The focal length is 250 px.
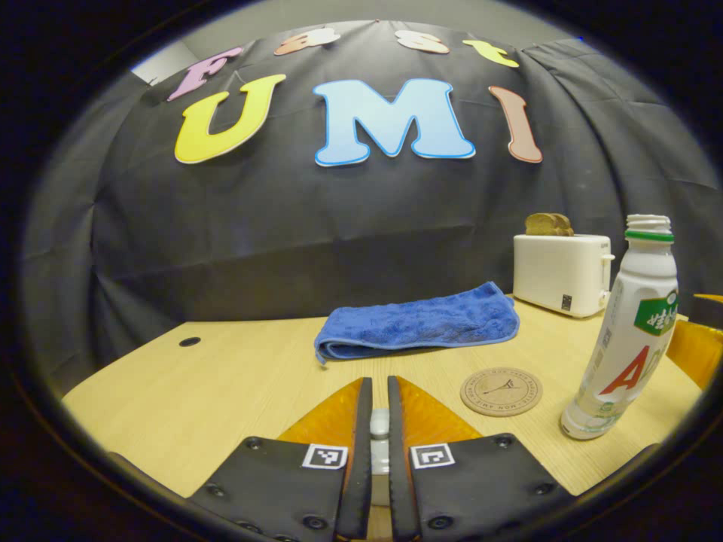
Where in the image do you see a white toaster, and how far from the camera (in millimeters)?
(560, 281), 359 millimeters

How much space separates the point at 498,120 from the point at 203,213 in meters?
0.919

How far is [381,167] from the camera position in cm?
55.3

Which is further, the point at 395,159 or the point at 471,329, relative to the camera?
the point at 395,159

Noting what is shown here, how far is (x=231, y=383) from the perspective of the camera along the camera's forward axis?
29.8 centimetres

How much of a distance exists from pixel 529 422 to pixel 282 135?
81.2cm

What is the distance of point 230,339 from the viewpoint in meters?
0.497

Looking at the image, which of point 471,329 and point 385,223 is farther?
point 385,223

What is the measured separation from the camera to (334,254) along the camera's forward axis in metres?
0.584

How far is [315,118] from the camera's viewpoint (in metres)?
0.544

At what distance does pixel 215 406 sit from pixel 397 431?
29.1cm

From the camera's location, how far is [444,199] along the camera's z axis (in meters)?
0.554

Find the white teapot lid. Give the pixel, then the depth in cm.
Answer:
(379, 422), 8.5 cm

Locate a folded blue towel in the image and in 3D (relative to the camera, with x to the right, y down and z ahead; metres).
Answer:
[420, 326], at (0.098, 0.105, 0.390)

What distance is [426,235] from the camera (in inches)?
22.41

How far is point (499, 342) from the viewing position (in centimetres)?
33.1

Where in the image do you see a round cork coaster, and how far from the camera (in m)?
(501, 391), 0.206 m

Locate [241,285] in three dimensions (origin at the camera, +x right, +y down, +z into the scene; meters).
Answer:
(-0.327, 0.043, 0.604)

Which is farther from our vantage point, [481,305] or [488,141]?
[488,141]

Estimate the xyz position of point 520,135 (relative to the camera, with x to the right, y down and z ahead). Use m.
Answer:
(0.470, -0.480, 0.506)

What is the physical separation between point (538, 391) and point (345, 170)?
620 millimetres

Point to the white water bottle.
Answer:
[627, 342]
